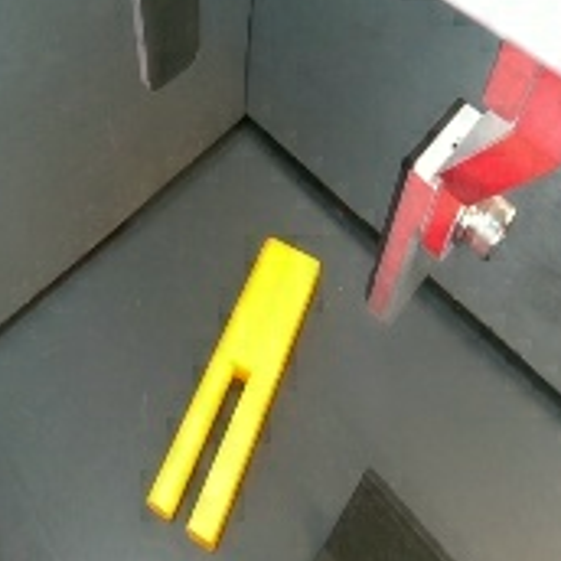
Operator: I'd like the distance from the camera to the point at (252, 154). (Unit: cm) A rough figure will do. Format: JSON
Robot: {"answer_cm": 40}
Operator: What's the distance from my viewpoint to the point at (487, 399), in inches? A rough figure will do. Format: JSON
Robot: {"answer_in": 13}
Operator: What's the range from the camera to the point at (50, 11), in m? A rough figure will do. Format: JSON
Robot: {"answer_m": 0.31}
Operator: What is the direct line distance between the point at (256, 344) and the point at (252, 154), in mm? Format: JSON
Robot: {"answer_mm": 138}
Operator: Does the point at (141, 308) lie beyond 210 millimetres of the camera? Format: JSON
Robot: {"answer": true}
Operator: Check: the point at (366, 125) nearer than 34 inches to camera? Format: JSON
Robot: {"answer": true}
